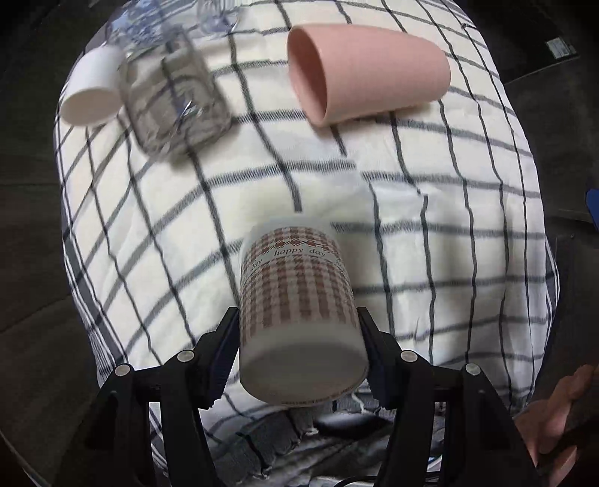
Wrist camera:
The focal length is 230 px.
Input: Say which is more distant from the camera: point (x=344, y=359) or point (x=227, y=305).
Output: point (x=227, y=305)
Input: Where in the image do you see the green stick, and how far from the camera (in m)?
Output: This image doesn't seem to have a green stick in it.
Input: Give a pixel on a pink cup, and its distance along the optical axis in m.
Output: (x=367, y=71), 0.092 m
